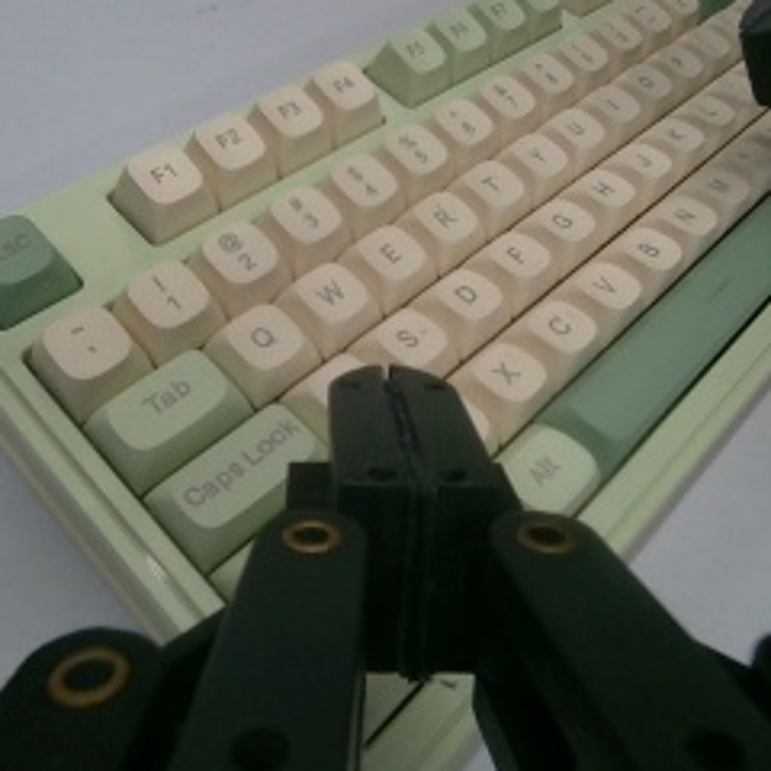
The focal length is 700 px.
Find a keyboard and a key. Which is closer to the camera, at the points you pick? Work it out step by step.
Keyboard: at (518, 210), depth ≈ 17.5 cm
Key: at (181, 406), depth ≈ 13.0 cm
Comparison: 13.0 < 17.5
Closer: key
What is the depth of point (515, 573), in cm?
6.5
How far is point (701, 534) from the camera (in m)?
0.16
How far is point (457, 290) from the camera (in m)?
0.15
